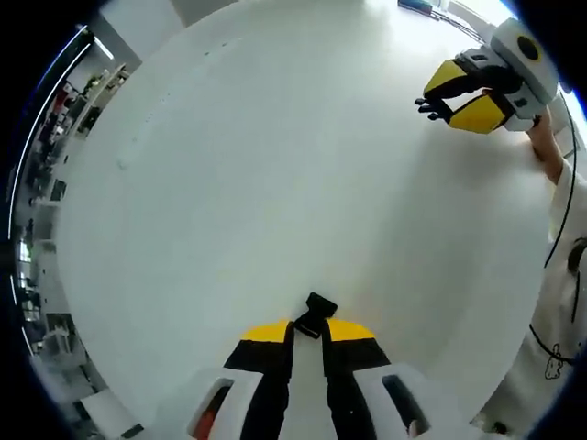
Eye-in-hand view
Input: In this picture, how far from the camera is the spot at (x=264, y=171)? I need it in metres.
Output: 0.154 metres or so.
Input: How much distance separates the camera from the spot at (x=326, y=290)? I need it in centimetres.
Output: The depth is 13.3 centimetres.
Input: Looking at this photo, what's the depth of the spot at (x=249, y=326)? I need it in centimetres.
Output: 13.5 centimetres.
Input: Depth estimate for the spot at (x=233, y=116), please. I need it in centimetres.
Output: Approximately 17.1 centimetres.
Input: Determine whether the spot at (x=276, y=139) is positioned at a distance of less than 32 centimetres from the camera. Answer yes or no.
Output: yes
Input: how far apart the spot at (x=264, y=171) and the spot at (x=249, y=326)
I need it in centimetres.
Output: 12.6 centimetres or so.
